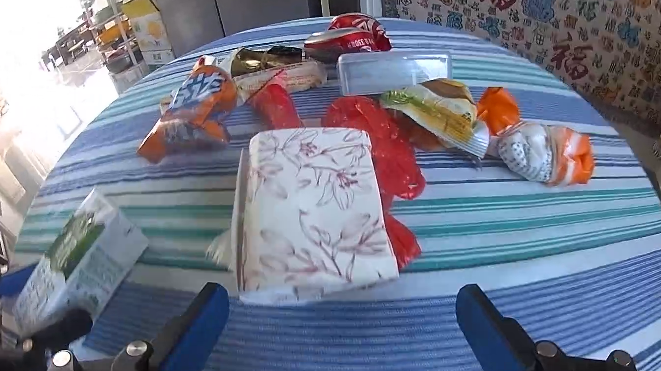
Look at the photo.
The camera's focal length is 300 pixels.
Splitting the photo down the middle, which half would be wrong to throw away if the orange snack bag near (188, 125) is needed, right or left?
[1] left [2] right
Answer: 1
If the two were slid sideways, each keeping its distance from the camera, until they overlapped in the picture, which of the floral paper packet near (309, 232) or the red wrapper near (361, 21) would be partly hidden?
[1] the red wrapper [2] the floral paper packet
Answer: 1
